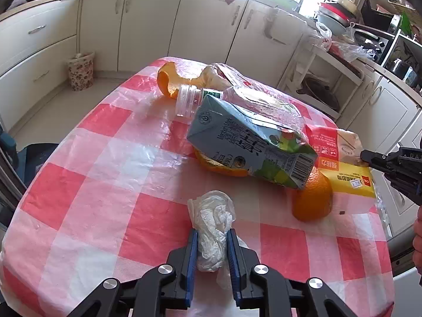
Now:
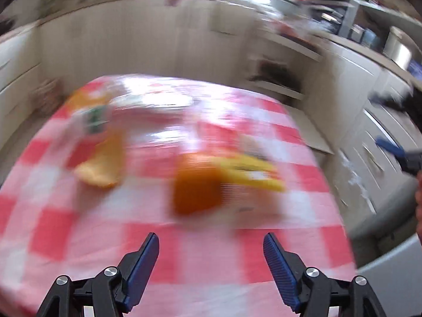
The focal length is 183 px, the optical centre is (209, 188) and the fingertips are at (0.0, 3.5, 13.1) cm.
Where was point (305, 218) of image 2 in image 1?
[368, 233]
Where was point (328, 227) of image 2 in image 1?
[379, 242]
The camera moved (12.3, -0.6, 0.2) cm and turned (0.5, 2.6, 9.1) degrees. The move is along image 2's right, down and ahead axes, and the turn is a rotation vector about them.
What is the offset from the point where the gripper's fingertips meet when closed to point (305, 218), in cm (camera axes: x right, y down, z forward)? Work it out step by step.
In image 1: (368, 233)
Lens distortion: too large to triangulate
Depth ≈ 20.1 cm
Right of the camera ≈ 11.9 cm
Down from the camera ≈ 3.8 cm
From the fingertips = (right, down, depth) − fingertips = (11.9, 3.8, 20.1) − (0.0, 3.5, 13.1) = (11.9, 0.3, 7.0) cm
Would the fingertips close on that exact spot? no
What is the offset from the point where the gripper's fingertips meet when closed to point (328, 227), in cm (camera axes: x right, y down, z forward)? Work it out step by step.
In image 1: (379, 242)
Lens distortion: too large to triangulate
Depth ≈ 19.6 cm
Right of the camera ≈ 15.4 cm
Down from the camera ≈ 5.1 cm
From the fingertips = (right, down, depth) − fingertips = (15.4, 5.1, 19.6) − (0.0, 3.5, 13.1) = (15.4, 1.6, 6.5) cm
Would the fingertips close on that exact spot? no
